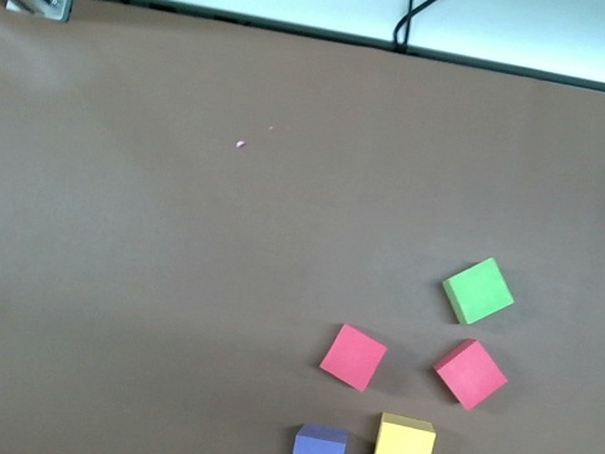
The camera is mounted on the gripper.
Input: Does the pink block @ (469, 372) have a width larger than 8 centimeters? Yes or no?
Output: No
